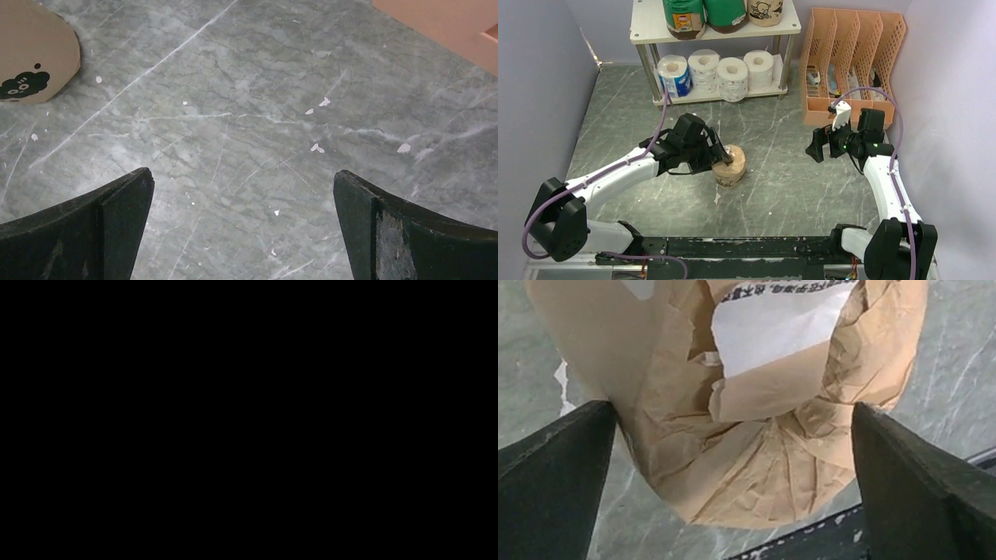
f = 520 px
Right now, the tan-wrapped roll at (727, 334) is 0.039 meters from the gripper tips.
